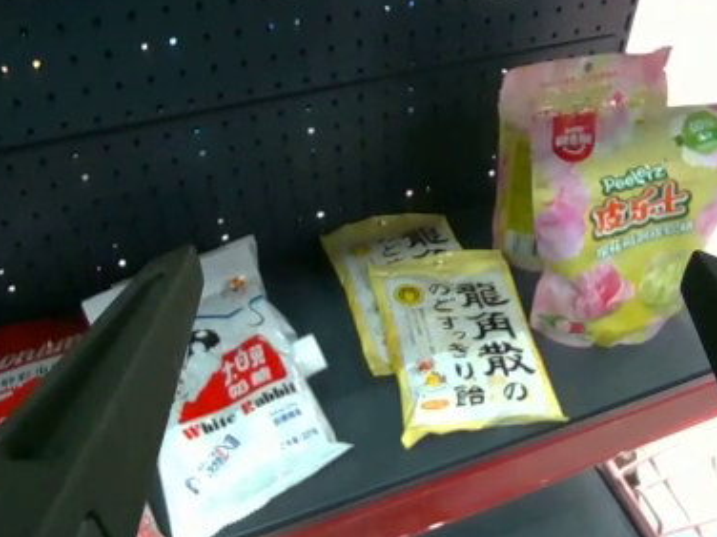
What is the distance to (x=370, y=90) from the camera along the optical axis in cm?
58.2

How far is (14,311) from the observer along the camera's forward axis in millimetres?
598

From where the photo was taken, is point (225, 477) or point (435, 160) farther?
point (435, 160)

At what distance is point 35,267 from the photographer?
22.82 inches

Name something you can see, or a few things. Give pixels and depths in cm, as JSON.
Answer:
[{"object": "pink-green pouch", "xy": [628, 212], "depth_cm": 48.2}, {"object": "white bag", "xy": [239, 393], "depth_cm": 47.8}]

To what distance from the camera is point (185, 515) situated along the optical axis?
0.44 m

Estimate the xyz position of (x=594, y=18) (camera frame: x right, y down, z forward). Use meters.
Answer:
(0.230, -0.245, 0.610)

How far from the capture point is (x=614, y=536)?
2.632 ft

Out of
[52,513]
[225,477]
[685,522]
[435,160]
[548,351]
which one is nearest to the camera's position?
[52,513]

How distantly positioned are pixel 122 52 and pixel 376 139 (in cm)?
23.2

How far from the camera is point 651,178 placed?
47.1 centimetres

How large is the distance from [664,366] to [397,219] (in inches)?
11.59

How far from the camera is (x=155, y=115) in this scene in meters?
0.54

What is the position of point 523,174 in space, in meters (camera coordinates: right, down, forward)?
(0.142, -0.080, 0.536)

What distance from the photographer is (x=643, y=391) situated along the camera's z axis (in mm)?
512

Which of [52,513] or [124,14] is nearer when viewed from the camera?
[52,513]

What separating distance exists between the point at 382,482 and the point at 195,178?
1.033 feet

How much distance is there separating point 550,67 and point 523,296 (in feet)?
0.67
